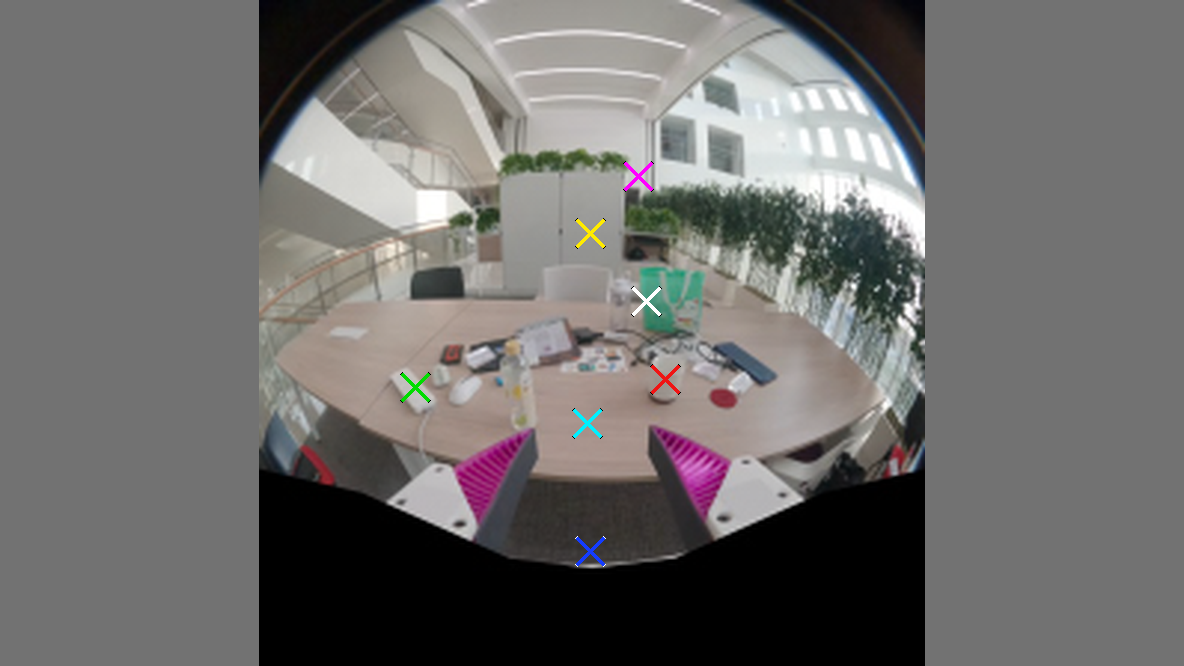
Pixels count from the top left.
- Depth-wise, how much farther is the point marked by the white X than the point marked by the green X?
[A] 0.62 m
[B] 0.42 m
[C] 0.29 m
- [B] 0.42 m
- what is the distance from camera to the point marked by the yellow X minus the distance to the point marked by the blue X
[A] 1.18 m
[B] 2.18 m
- [B] 2.18 m
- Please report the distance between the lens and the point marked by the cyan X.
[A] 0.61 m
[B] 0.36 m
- [A] 0.61 m
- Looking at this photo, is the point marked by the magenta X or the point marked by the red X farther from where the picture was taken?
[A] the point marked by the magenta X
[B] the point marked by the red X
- [A] the point marked by the magenta X
